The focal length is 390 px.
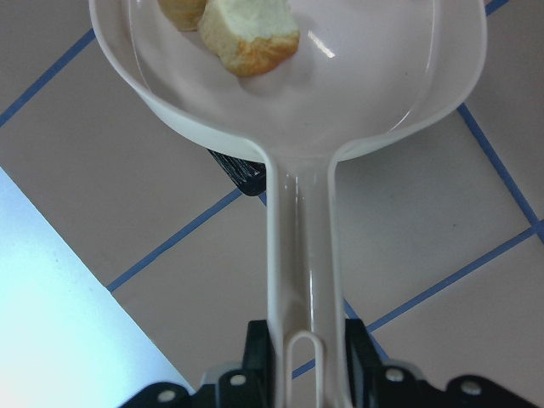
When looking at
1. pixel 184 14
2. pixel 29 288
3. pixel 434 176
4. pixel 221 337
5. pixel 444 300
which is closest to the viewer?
pixel 184 14

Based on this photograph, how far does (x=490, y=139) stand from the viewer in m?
0.433

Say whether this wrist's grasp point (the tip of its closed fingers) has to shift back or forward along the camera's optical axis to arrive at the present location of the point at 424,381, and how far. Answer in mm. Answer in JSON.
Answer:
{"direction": "back", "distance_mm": 47}

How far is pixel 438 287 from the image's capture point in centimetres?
47.5

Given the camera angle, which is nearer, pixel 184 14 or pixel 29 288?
pixel 184 14

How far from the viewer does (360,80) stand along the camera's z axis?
0.249 meters

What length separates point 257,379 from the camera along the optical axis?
0.371ft

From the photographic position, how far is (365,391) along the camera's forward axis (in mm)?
122

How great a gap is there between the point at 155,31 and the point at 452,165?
1.132ft

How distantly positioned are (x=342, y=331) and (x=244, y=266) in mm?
347

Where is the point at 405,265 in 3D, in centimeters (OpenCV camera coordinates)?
(15.7, 7.2, 47.2)

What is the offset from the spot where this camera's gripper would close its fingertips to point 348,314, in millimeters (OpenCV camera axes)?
(80, 78, 330)

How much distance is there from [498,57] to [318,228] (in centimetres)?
37.2

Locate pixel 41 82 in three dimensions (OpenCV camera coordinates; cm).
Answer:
(-26.9, -14.1, 45.3)

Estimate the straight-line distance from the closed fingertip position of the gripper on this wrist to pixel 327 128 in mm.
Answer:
134

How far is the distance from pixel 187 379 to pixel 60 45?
17.30 inches

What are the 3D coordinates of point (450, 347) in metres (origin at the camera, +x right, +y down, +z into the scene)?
(0.220, 0.177, 0.491)

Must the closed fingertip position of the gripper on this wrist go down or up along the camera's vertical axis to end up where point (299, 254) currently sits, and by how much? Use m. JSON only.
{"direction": "up", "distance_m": 0.037}

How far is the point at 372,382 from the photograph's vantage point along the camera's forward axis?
0.375ft

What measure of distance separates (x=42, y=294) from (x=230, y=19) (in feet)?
4.755

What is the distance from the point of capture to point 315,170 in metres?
0.171

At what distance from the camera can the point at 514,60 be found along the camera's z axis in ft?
1.357

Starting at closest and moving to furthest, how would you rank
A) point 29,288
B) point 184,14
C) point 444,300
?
point 184,14, point 444,300, point 29,288

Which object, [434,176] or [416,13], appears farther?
[434,176]

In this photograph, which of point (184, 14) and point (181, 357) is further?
point (181, 357)

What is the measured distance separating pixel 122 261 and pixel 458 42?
43.1cm

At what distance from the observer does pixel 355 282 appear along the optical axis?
48.1 centimetres
